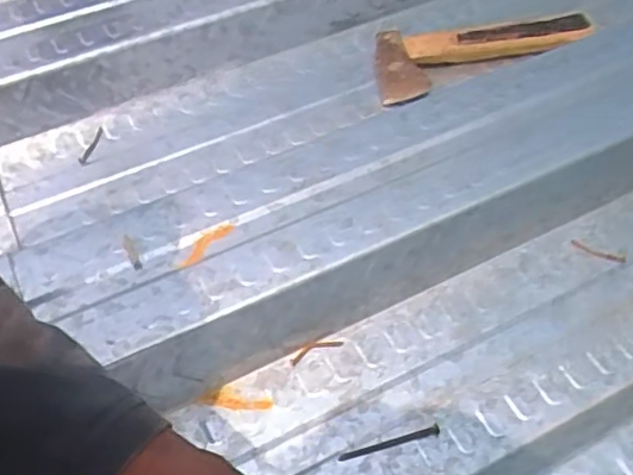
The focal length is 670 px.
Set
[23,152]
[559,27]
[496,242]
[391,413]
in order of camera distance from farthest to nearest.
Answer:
[559,27], [23,152], [496,242], [391,413]

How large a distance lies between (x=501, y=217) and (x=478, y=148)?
0.07 meters

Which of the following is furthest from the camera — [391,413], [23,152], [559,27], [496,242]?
[559,27]

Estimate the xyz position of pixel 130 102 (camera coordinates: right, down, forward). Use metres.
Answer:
(-0.188, -0.136, 0.675)

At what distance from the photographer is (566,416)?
48.8 centimetres

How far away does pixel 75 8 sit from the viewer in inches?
27.36

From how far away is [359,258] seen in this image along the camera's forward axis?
0.52 m

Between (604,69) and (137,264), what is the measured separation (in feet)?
1.51

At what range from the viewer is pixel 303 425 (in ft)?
1.60

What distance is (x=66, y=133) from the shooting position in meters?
0.66

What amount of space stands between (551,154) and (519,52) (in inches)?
7.32

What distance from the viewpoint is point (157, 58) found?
68.5 centimetres

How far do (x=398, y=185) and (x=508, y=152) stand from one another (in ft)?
0.34

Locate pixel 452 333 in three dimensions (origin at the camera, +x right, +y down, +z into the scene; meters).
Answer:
(0.108, 0.077, 0.529)

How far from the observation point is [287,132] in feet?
2.13

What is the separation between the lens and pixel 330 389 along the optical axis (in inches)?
19.89

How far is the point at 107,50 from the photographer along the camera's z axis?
25.58 inches

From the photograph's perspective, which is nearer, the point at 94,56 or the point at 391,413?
the point at 391,413

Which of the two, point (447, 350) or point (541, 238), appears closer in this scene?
point (447, 350)

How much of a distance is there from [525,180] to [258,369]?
10.51 inches

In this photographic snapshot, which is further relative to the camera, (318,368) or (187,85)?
(187,85)

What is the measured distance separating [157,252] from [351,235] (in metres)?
0.15

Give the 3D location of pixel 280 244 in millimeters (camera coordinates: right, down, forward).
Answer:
(-28, 6, 522)
